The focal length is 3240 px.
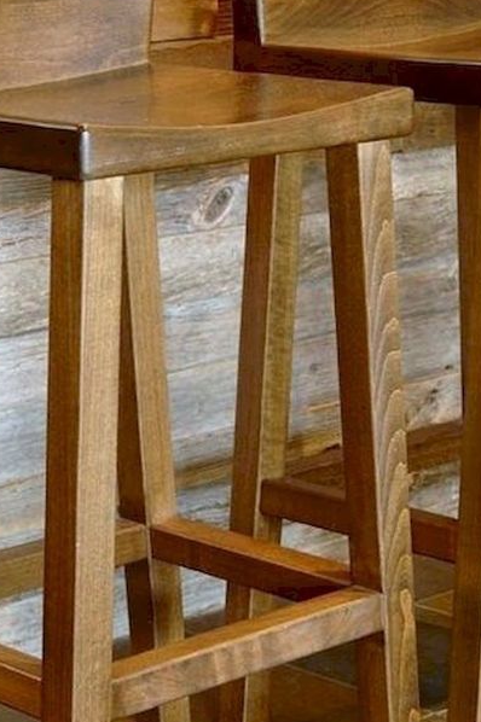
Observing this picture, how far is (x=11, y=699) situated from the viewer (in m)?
3.00

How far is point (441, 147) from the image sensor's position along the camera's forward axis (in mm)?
4827

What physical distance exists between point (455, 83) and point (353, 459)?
1.38ft

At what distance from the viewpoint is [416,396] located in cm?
497

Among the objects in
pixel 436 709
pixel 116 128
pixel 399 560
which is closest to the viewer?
pixel 116 128

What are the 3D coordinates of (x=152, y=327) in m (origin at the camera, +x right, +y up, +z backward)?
(-0.10, 0.04, -3.60)

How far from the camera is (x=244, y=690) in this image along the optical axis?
13.2ft

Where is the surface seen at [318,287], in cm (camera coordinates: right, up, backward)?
(11, 11, -470)

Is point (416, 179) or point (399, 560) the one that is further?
point (416, 179)

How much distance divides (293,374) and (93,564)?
1.76 meters

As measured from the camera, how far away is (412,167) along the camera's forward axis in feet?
15.7

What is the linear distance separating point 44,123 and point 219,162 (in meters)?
0.20

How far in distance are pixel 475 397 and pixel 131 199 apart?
435mm

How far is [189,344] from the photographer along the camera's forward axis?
4.46 meters

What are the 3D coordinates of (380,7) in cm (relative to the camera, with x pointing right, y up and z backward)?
(16, 41, -374)

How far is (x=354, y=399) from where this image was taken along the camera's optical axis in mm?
3272

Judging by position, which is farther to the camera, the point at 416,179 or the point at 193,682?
the point at 416,179

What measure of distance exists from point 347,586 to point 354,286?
324mm

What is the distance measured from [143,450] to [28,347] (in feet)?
1.88

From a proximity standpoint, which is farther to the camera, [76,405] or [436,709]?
[436,709]

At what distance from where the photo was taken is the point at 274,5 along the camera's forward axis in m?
3.57

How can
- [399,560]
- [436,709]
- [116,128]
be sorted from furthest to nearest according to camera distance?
[436,709] > [399,560] > [116,128]

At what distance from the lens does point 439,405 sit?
5.05 meters
